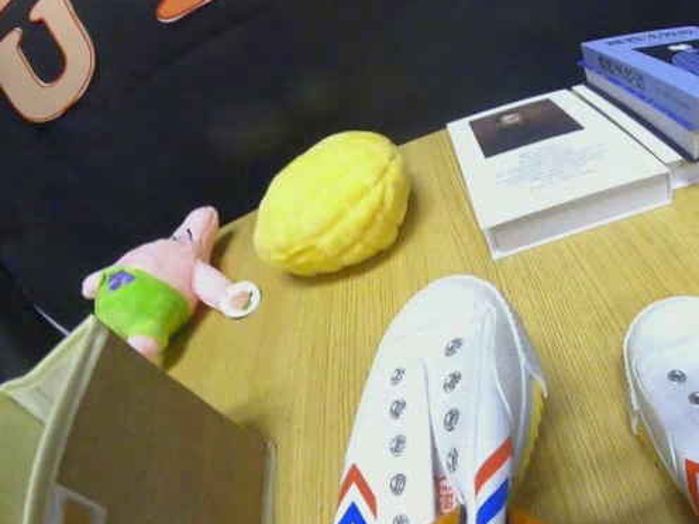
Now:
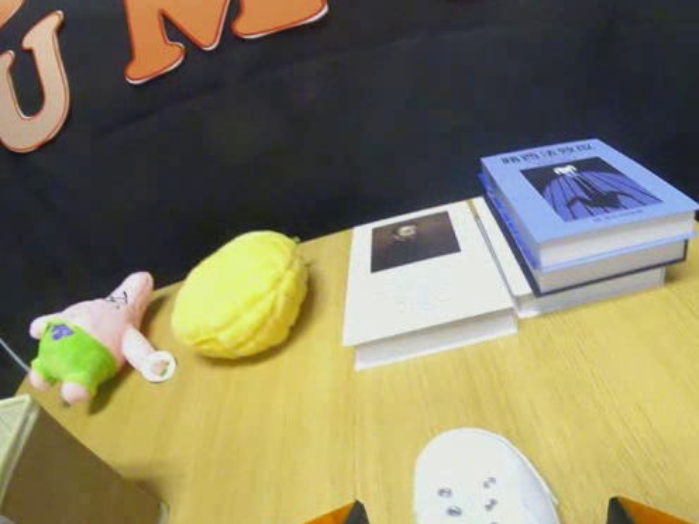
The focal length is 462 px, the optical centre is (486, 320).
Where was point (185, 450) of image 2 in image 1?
[290, 380]
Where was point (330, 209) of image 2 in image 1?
[403, 119]
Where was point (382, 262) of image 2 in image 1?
[496, 147]
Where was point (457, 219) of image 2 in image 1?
[564, 103]
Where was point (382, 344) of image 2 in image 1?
[525, 223]
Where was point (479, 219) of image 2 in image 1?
[589, 101]
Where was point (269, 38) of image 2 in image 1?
out of view
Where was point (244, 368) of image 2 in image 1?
[348, 281]
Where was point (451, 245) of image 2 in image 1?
[570, 125]
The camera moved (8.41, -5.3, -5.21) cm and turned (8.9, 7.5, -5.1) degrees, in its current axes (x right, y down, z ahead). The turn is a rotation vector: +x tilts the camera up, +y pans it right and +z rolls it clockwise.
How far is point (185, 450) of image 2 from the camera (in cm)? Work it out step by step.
Same point in image 1: (290, 380)
Lens distortion: too large to triangulate
Depth by eye ≈ 36.7 cm
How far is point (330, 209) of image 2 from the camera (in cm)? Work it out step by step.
Same point in image 1: (403, 119)
Lens distortion: too large to triangulate
Depth by eye ≈ 73.9 cm
